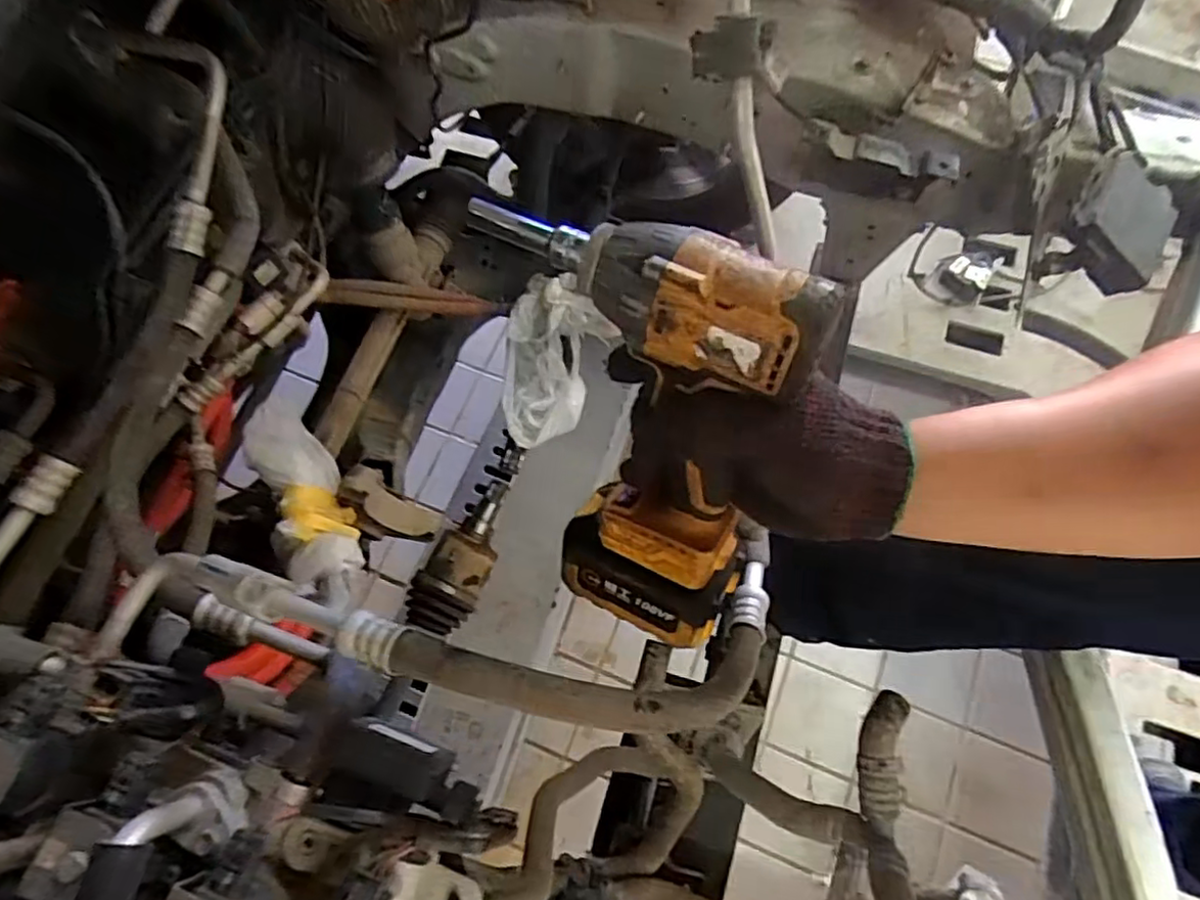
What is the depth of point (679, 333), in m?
0.367
